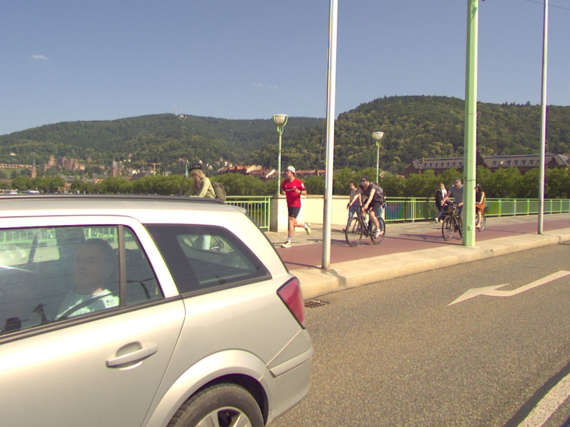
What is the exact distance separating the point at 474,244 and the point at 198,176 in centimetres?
814

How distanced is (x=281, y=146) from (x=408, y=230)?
5.27 metres

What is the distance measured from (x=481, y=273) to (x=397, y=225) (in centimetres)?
812

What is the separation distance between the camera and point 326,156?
25.0 ft

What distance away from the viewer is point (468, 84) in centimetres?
1196

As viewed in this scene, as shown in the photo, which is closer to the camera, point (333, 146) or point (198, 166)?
point (198, 166)

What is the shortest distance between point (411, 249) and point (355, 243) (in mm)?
1258

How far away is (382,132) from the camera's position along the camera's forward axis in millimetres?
16969

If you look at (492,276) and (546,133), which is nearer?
(492,276)

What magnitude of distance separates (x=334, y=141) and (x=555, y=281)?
4.57 meters

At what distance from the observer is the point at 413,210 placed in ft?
63.5

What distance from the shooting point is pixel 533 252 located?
12468 millimetres

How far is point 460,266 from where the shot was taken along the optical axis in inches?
385

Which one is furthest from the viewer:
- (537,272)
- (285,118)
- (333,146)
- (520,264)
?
(285,118)

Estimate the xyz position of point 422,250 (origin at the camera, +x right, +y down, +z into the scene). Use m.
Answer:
(3.18, 0.81, 10.53)

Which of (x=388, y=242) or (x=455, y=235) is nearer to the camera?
(x=388, y=242)

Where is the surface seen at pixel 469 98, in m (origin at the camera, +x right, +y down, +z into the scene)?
(4.87, -2.93, 11.97)

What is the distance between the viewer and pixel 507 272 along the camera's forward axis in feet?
30.2

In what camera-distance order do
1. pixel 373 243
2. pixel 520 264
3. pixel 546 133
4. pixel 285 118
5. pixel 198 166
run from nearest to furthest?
pixel 198 166, pixel 520 264, pixel 373 243, pixel 285 118, pixel 546 133

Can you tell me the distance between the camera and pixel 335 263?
27.4 feet

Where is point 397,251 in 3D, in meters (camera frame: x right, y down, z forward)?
(2.54, 0.80, 10.18)

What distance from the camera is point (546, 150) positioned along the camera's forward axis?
16267 millimetres

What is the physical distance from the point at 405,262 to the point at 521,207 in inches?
921
